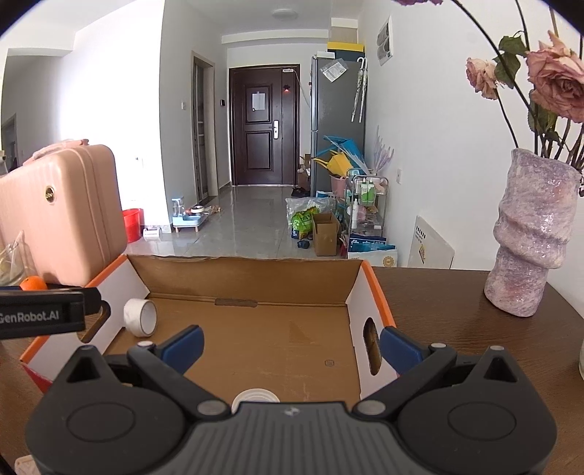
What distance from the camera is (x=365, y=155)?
98.53 inches

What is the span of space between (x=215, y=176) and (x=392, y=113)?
2.828m

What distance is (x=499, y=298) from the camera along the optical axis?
330 mm

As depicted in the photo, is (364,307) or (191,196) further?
(191,196)

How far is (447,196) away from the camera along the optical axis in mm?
960

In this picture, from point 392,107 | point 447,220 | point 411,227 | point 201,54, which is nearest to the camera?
point 447,220

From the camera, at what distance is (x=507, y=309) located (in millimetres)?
320

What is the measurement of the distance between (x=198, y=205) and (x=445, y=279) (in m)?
3.470

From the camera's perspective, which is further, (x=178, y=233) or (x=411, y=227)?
(x=178, y=233)

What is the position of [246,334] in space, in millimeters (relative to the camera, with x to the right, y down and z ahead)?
(-54, 81, 307)

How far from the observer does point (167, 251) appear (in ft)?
7.635

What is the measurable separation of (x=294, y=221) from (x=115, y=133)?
2.135 meters

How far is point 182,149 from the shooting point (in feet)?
9.038

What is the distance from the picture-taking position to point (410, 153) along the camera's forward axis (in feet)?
4.390

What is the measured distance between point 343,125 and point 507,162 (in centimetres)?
228.0

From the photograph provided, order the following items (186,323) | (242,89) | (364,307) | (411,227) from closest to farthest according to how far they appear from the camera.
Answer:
(364,307), (186,323), (411,227), (242,89)

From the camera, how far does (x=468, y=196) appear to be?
2.595ft

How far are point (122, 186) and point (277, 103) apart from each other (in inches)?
111.21

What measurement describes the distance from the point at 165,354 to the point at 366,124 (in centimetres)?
285.0

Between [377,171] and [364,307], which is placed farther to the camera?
[377,171]

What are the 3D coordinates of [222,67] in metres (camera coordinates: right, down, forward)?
(-1.128, -3.153, 3.421)

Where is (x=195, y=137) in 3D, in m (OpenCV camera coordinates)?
(-1.250, -1.617, 3.056)

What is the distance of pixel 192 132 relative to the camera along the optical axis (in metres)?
2.950
